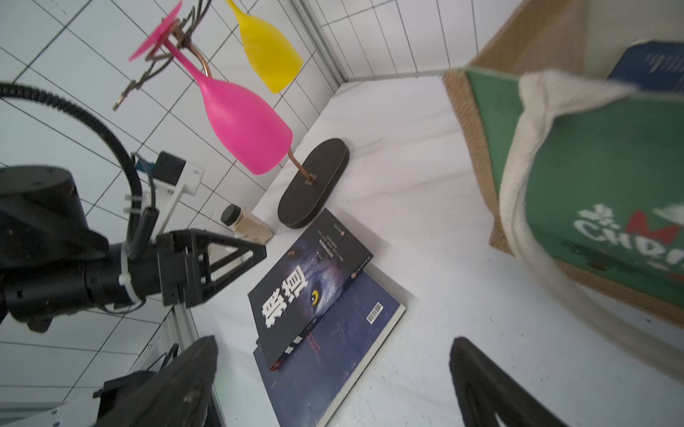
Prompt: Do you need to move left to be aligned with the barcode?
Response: no

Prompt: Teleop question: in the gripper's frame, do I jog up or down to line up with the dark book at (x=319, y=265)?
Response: It's down.

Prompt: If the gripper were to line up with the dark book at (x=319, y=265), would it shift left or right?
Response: Easy: left.

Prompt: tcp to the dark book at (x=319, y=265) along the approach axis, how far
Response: 23.7 cm along the approach axis.

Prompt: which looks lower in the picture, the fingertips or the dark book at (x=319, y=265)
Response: The fingertips are lower in the picture.

